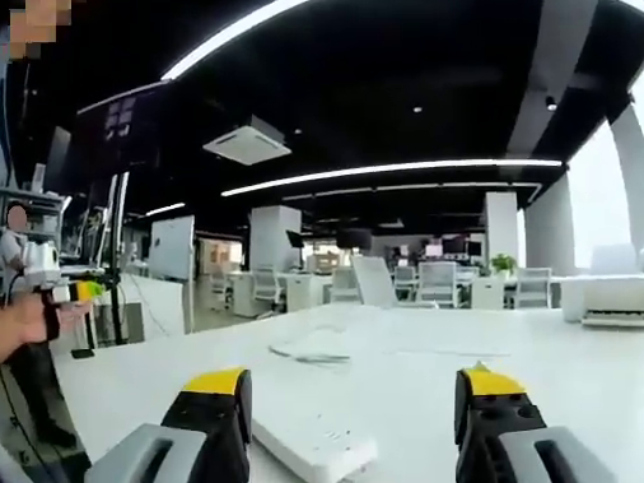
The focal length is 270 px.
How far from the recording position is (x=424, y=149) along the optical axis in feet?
12.68

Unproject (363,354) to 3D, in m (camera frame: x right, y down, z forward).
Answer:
(0.082, 0.236, 0.518)

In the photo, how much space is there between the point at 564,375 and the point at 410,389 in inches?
10.85

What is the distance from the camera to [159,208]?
512.7 centimetres

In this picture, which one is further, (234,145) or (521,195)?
(521,195)

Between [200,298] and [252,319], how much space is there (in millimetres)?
1537

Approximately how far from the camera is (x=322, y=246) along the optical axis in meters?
5.69

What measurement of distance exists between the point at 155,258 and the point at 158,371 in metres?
2.68

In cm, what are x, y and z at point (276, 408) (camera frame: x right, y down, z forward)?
(-5.1, 17.0, 23.5)

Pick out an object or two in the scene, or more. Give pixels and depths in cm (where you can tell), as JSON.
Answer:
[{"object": "white table", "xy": [609, 389]}, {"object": "printer", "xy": [615, 297]}, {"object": "white power strip", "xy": [317, 440], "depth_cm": 17.8}]

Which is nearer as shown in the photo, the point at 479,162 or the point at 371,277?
the point at 371,277

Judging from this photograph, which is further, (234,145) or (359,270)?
(234,145)

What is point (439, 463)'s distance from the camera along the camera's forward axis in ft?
0.54

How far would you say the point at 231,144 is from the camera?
3.25 m

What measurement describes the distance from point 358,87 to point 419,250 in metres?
4.02

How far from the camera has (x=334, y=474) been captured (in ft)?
0.47

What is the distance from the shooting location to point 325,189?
5.21m

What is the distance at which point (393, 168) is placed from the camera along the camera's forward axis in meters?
4.11
